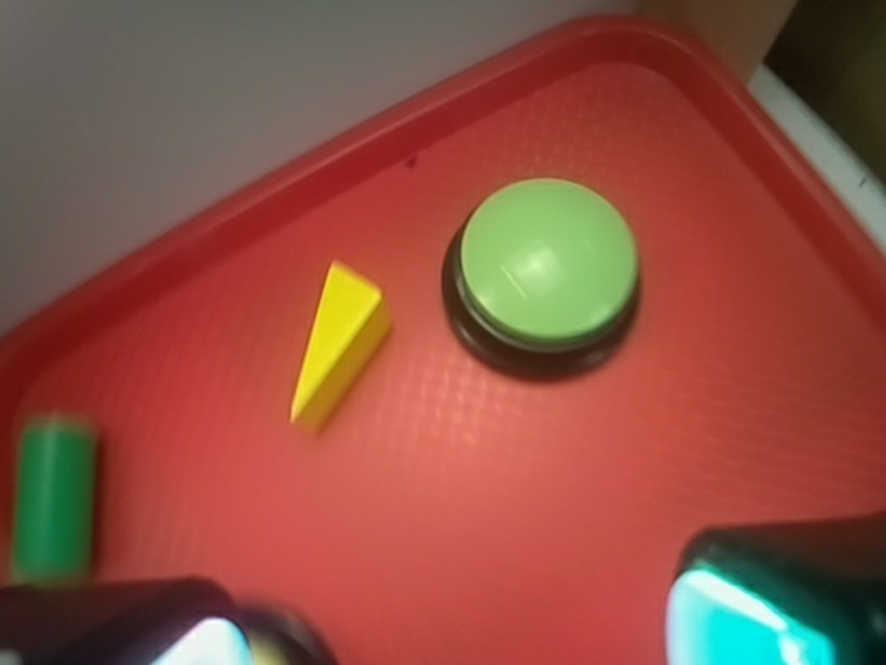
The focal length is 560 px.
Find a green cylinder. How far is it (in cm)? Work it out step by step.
Location: (53, 495)
Endpoints: (16, 498), (94, 502)
Size in the image = √((94 - 16)² + (502 - 498)²) = 78 px
Physical size ≈ 2.9 cm
Depth = focal length × physical size / size in the image = 560 × 2.9 / 78 = 20.8 cm
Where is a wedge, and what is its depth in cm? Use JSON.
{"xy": [337, 344], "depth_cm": 22.5}
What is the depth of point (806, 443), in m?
0.241
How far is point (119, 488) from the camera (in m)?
0.237
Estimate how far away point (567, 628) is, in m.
0.225
